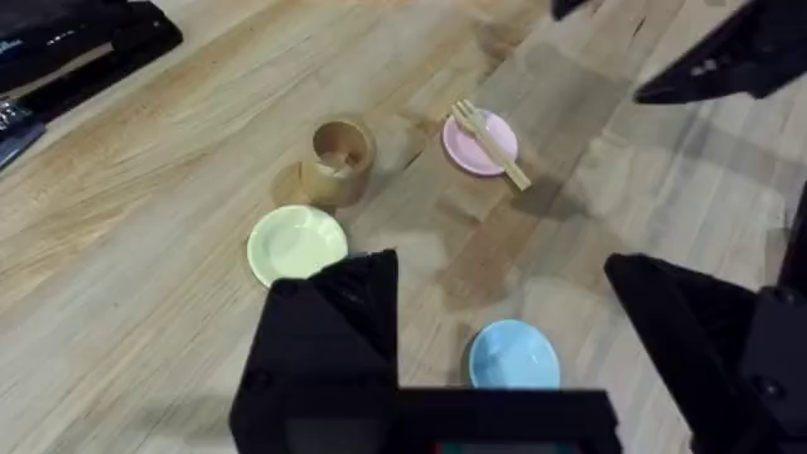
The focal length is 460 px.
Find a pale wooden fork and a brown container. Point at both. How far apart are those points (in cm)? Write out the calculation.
Pale wooden fork: pixel (469, 117), depth ≈ 46.8 cm
Brown container: pixel (334, 174), depth ≈ 36.1 cm
Difference in the image plane ≈ 14.2 cm
Depth difference = 46.8 - 36.1 = 10.7 cm
Total distance = sqrt(difference in the image plane^2 + depth difference^2) = sqrt(14.2^2 + 10.7^2) = 17.8 cm
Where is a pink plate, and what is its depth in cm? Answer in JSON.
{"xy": [463, 149], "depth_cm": 46.1}
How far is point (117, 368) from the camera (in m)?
0.321
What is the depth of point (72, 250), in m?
0.346
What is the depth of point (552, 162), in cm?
48.8
